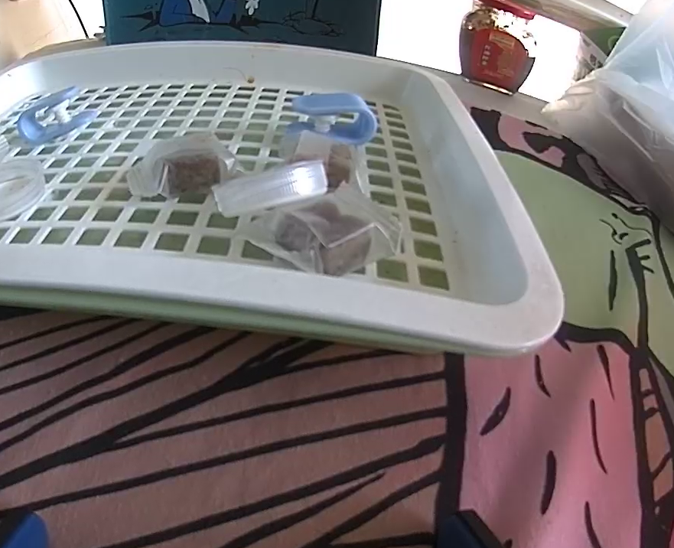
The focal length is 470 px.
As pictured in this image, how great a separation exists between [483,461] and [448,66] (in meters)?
0.497

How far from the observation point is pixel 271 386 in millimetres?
135

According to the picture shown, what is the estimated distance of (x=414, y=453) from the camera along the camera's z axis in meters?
0.126

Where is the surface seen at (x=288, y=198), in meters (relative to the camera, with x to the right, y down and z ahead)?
(-0.015, -0.025, 0.154)

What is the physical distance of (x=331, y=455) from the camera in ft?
0.398

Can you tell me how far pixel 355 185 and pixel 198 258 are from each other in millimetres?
69

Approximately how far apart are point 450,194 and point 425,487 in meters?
0.134

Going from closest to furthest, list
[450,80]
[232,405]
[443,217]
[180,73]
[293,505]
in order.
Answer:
[293,505], [232,405], [443,217], [180,73], [450,80]

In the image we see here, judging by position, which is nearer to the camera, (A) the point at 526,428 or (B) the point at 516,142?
(A) the point at 526,428

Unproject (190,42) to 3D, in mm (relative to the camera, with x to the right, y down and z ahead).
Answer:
(-94, -171, 298)

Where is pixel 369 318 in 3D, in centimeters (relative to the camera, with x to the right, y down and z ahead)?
(0.8, 1.0, 11.2)

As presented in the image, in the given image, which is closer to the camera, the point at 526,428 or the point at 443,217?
the point at 526,428

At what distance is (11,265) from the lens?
0.350 ft

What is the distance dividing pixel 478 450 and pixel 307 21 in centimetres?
38.8

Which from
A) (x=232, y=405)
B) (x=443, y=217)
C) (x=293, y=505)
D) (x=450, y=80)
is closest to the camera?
(x=293, y=505)

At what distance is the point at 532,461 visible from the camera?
129 millimetres

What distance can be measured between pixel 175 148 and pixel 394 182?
99 millimetres

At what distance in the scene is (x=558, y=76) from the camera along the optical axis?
49.7cm

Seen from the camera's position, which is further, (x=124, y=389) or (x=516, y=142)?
(x=516, y=142)

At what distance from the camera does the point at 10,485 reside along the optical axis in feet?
0.312

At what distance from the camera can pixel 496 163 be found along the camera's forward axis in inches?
7.89

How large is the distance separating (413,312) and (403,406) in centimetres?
3.7

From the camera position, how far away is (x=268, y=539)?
0.329ft
